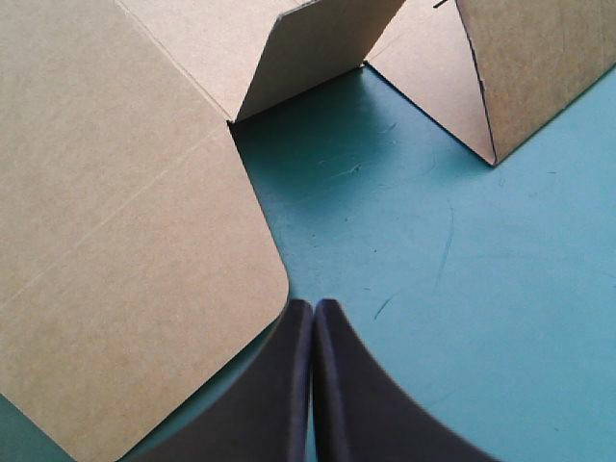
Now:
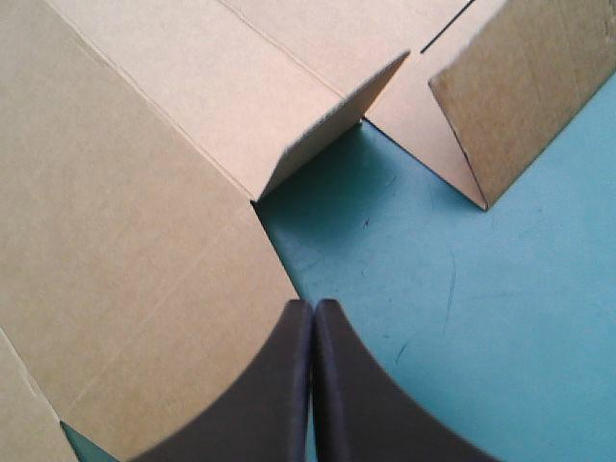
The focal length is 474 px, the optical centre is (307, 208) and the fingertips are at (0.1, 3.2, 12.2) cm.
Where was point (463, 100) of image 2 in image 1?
[487, 16]
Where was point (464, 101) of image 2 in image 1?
[488, 18]
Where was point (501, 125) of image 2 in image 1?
[523, 63]
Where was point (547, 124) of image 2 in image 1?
[568, 80]
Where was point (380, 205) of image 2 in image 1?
[374, 151]
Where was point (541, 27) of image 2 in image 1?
out of view
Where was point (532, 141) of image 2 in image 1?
[551, 96]
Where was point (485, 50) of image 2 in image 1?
out of view
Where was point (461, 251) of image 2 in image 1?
[462, 207]
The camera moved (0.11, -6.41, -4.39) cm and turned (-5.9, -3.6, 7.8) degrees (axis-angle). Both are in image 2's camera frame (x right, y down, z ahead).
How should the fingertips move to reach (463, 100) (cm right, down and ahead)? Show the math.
Same point in image 1: (487, 16)
Lens distortion: small
Without the rotation = (487, 16) rotated by (5.9, 3.6, -7.8) degrees = (499, -76)
Parallax in y = -76 - 100 = -176 px
Pixels from centre = -76 - 208 = -284 px
Depth = (focal length * move down - pixels from centre * move ahead) / parallax = (474 * (-6.41) - (-284) * (-4.39)) / (-176) = (-3038.34 - 1246.76) / (-176) = -4285.1 / (-176) = 24.3 cm
Right of the camera = (x - centre x) * depth / focal length = (463 - 307) * 24.3 / 474 = 8.0 cm
Down from the camera = (y - centre y) * depth / focal length = (100 - 208) * 24.3 / 474 = -5.5 cm
Offset = (right, down, depth) - fingertips = (8.0, -5.5, 24.3) - (0.1, 3.2, 12.2) = (7.9, -8.7, 12.1) cm
Would closing now pinch that exact spot? no
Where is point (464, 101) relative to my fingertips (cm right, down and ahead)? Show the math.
Same point in image 1: (488, 18)
Lens distortion: small
Without the rotation = (488, 18) rotated by (5.9, 3.6, -7.8) degrees = (500, -74)
Parallax in y = -74 - 101 = -175 px
Pixels from centre = -74 - 208 = -282 px
Depth = (focal length * move down - pixels from centre * move ahead) / parallax = (474 * (-6.41) - (-282) * (-4.39)) / (-175) = (-3038.34 - 1237.98) / (-175) = -4276.32 / (-175) = 24.4 cm
Right of the camera = (x - centre x) * depth / focal length = (464 - 307) * 24.4 / 474 = 8.1 cm
Down from the camera = (y - centre y) * depth / focal length = (101 - 208) * 24.4 / 474 = -5.5 cm
Offset = (right, down, depth) - fingertips = (8.1, -5.5, 24.4) - (0.1, 3.2, 12.2) = (8.0, -8.7, 12.2) cm
Would closing now pinch that exact spot? no
